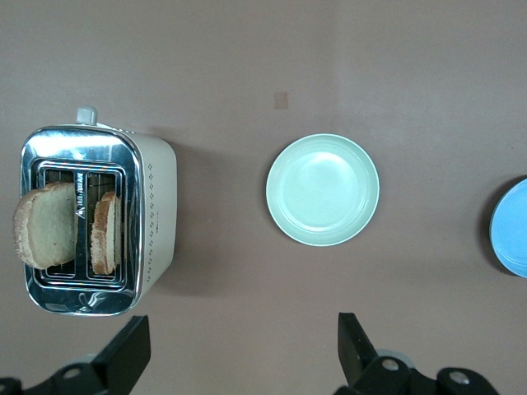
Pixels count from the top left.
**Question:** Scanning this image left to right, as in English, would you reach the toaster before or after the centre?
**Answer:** before

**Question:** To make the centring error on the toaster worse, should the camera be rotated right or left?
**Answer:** right

